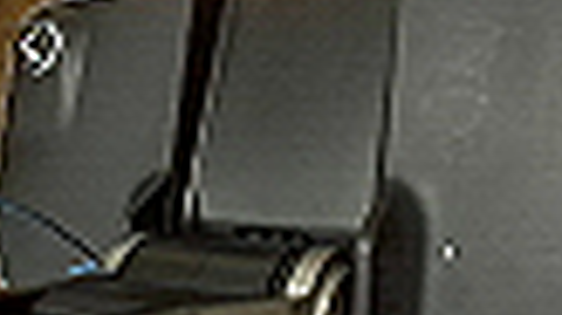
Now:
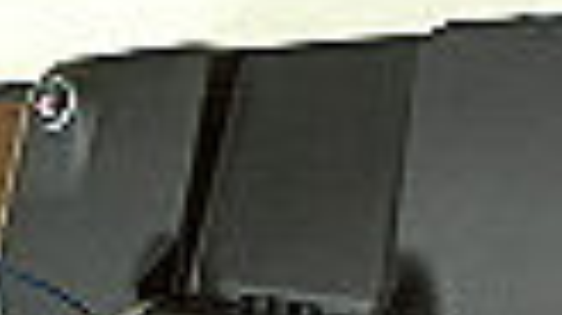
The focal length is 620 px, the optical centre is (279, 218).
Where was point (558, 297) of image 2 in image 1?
[546, 210]
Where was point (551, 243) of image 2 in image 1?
[539, 156]
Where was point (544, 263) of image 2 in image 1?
[532, 176]
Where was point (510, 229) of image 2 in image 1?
[498, 144]
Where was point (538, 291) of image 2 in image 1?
[526, 204]
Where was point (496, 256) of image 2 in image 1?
[485, 172]
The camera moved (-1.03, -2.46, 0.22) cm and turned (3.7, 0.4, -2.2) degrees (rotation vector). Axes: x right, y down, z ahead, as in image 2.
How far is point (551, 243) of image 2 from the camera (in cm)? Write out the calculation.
Match in image 1: (539, 156)
Lens distortion: small
Without the rotation = (539, 156) rotated by (-3.7, -0.4, 2.2) degrees = (534, 206)
Parallax in y = 206 − 243 = -37 px
Pixels from centre = 206 − 218 = -12 px
Depth = (focal length × move down − pixels from centre × move ahead) / parallax = (620 × (-2.46) − (-12) × 0.22) / (-37) = (-1525.2 − (-2.64)) / (-37) = -1522.56 / (-37) = 41.2 cm
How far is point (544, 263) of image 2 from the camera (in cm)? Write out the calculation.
Match in image 1: (532, 176)
Lens distortion: small
Without the rotation = (532, 176) rotated by (-3.7, -0.4, 2.2) degrees = (527, 226)
Parallax in y = 226 − 263 = -37 px
Pixels from centre = 226 − 218 = 8 px
Depth = (focal length × move down − pixels from centre × move ahead) / parallax = (620 × (-2.46) − 8 × 0.22) / (-37) = (-1525.2 − 1.76) / (-37) = -1526.96 / (-37) = 41.3 cm
